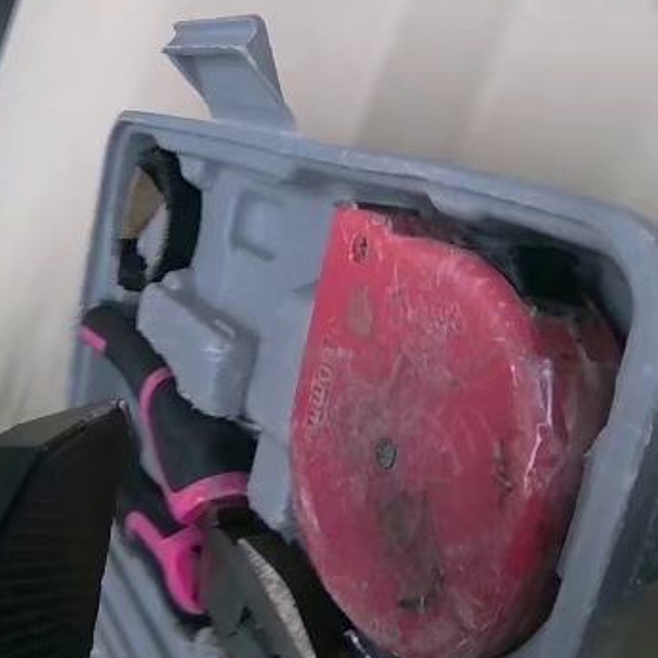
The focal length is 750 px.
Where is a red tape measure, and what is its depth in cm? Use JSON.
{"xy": [443, 443], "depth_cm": 9.6}
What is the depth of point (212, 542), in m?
0.159
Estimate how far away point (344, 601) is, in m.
0.112
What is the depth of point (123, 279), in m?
0.208
